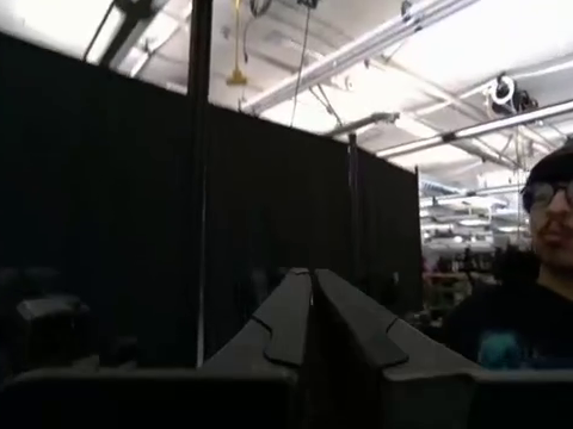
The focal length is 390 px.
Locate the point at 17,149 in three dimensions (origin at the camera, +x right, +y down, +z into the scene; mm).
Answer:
(-690, -167, 961)

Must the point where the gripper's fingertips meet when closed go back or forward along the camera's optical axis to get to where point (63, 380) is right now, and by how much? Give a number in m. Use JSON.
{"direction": "back", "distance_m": 0.077}

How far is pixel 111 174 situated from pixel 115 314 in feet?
1.27

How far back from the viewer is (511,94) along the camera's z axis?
130.24 inches

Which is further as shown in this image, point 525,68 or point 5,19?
point 525,68

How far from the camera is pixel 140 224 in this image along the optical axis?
3.582 ft

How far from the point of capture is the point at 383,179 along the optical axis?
197.4cm

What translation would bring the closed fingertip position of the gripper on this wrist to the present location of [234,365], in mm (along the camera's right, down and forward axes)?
(-14, 2, -53)

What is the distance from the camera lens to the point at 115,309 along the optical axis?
100.8 centimetres

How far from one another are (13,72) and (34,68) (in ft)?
0.17

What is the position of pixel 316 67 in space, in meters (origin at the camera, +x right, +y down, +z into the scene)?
(0.241, -1.181, 3.112)

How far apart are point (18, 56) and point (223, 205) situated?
2.301ft

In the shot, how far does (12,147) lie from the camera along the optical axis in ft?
3.13

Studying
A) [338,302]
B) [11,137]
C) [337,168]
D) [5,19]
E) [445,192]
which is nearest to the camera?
[338,302]

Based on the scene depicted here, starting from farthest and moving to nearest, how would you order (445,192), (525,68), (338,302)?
1. (445,192)
2. (525,68)
3. (338,302)

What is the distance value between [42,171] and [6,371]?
748mm

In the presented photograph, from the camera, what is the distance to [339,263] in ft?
5.35

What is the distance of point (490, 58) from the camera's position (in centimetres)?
312.4

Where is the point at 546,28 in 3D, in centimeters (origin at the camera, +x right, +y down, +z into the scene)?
(185.9, -134.0, 281.7)

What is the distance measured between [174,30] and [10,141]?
6.799 ft

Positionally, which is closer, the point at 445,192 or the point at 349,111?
the point at 349,111

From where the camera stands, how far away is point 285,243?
1.44m

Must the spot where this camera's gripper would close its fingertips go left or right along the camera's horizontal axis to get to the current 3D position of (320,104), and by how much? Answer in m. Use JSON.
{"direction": "right", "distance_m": 0.294}

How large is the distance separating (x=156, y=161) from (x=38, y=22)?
202.3 centimetres

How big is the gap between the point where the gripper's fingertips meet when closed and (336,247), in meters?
1.54

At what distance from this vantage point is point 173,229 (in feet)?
3.75
